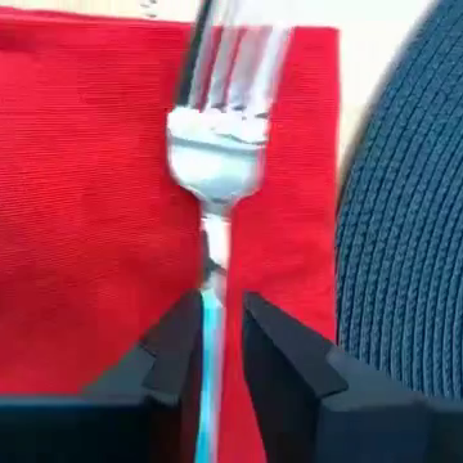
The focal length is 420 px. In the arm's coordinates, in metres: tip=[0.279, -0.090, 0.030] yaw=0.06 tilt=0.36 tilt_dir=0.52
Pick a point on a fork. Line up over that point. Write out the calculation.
Fork: pixel (219, 116)
Spot straight below the gripper: (202, 291)
Gap right in the image ≈ 0.004 m
Gap up in the image ≈ 0.050 m
Image right, in the arm's axes = (cos(yaw), sin(yaw)) = (cos(0.06), sin(0.06)) = (0.998, 0.060)
Image up, in the arm's axes = (-sin(yaw), cos(yaw)) = (-0.060, 0.998)
Move = gap right × image right + gap up × image up = 0.004 × (0.998, 0.060) + 0.050 × (-0.060, 0.998) = (0.001, 0.050) m
New position = tip + move = (0.279, -0.090) + (0.001, 0.050) = (0.280, -0.040) m
Distance to move = √(0.001² + 0.050²) = 0.050 m
Lined up before moving (within 0.02 m)? 0.050 ≥ 0.02, so no
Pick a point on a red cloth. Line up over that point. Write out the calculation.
Red cloth: pixel (64, 214)
Spot straight below the gripper: (202, 291)
Gap right in the image ≈ -0.038 m
Gap up in the image ≈ 0.024 m
Image right, in the arm's axes = (cos(yaw), sin(yaw)) = (cos(0.06), sin(0.06)) = (0.998, 0.060)
Image up, in the arm's axes = (-sin(yaw), cos(yaw)) = (-0.060, 0.998)
Move = gap right × image right + gap up × image up = -0.038 × (0.998, 0.060) + 0.024 × (-0.060, 0.998) = (-0.039, 0.022) m
New position = tip + move = (0.279, -0.090) + (-0.039, 0.022) = (0.240, -0.068) m
Distance to move = √((-0.039)² + 0.022²) = 0.045 m
Lined up before moving (within 0.02 m)? 0.045 ≥ 0.02, so no
